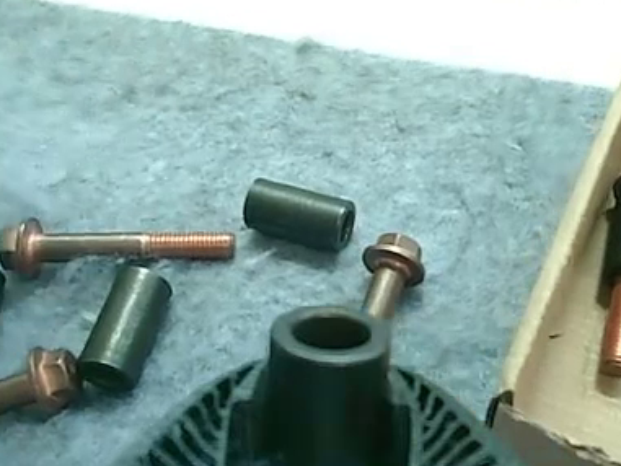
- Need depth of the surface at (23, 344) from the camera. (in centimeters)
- 23.7 centimeters
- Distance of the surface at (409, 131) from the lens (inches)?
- 11.1 inches
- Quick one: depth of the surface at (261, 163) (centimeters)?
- 27.8 centimeters
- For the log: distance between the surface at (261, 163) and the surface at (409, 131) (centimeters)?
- 5.8 centimeters
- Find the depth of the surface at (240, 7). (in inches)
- 13.6 inches
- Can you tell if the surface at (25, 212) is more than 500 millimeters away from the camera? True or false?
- false
